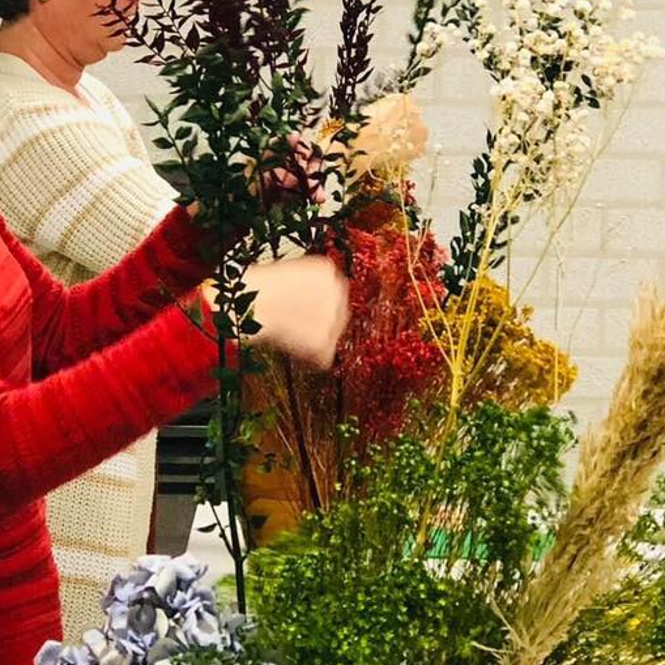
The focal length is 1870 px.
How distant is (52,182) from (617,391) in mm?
1453

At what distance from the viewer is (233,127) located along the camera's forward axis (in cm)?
103

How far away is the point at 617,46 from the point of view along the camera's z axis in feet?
3.83

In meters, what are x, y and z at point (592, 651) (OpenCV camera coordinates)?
(0.16, 0.20, 1.18)

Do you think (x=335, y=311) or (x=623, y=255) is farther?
(x=623, y=255)

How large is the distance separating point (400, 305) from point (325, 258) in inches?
2.9

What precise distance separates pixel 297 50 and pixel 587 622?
40 centimetres

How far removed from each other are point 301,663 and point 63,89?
5.30 ft

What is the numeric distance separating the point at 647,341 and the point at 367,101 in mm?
310

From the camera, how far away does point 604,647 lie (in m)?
1.18

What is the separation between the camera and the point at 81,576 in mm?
2388

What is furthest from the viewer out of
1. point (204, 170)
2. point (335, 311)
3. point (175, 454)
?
point (175, 454)

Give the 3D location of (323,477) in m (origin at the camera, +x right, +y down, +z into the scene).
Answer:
(-0.01, 0.10, 1.35)

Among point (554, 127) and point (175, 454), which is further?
point (175, 454)

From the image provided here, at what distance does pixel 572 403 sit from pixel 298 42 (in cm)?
369

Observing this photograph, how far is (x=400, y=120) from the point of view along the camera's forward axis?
1.24 m

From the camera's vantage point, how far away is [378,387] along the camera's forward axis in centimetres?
127

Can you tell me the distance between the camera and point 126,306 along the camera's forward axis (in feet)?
6.89

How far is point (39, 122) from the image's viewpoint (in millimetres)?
2364

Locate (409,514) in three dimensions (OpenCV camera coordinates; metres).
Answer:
(0.04, 0.10, 1.08)

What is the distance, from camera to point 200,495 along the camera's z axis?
1132 mm

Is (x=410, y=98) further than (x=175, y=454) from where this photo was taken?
No

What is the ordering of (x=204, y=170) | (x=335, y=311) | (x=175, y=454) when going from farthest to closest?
(x=175, y=454) → (x=335, y=311) → (x=204, y=170)
